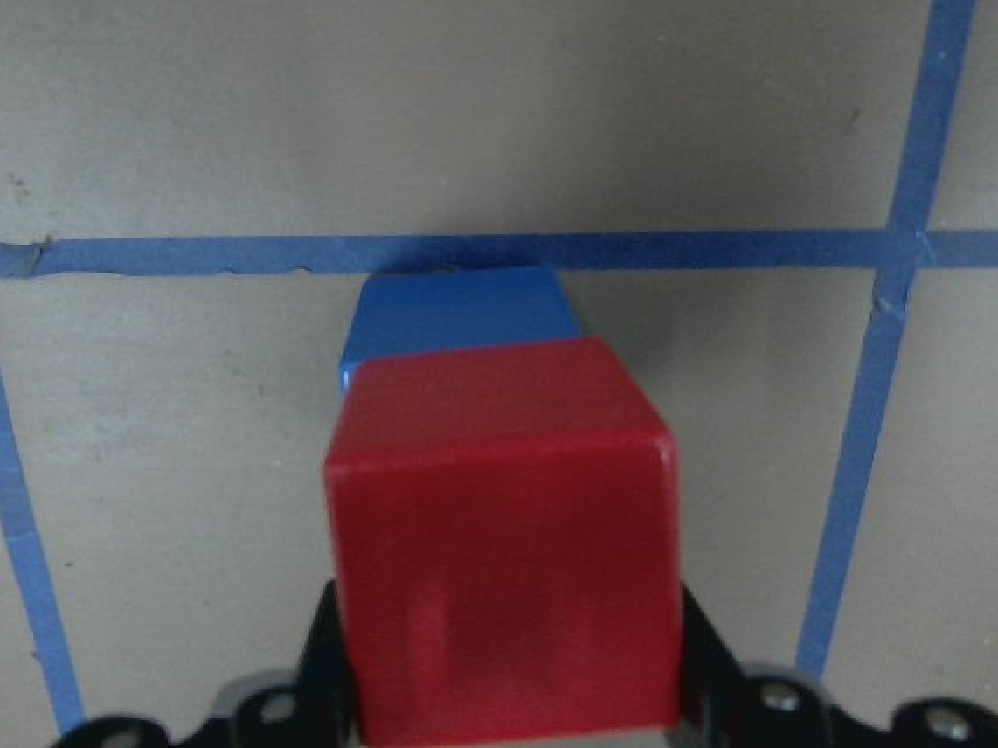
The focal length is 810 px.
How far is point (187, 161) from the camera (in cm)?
19.4
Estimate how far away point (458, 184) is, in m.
0.196
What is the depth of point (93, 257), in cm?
20.4
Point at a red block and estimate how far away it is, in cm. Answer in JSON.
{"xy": [500, 546], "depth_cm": 12.1}
